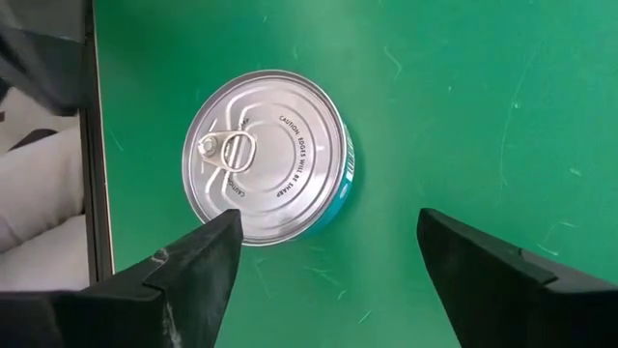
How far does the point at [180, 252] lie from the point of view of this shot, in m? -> 0.072 m from the camera.
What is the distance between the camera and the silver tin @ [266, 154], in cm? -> I'd estimate 15.8 cm.
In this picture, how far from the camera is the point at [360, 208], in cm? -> Its depth is about 16.7 cm.
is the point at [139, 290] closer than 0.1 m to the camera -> yep
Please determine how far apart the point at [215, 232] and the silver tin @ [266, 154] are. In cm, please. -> Close to 7.8 cm.
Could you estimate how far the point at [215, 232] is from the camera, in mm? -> Approximately 84 mm.
